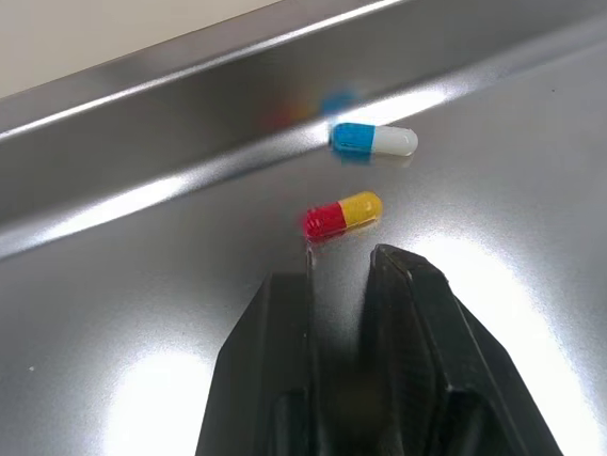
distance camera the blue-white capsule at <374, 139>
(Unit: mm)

Around 112 millimetres.

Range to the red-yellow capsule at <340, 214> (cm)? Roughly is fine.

Around 11 centimetres.

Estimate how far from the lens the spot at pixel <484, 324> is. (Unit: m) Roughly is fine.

Around 0.10 metres.

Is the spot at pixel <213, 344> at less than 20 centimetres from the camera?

Yes.

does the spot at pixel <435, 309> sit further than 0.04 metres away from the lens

Yes.

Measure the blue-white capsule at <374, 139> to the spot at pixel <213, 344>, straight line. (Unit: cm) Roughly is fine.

Around 7 centimetres.

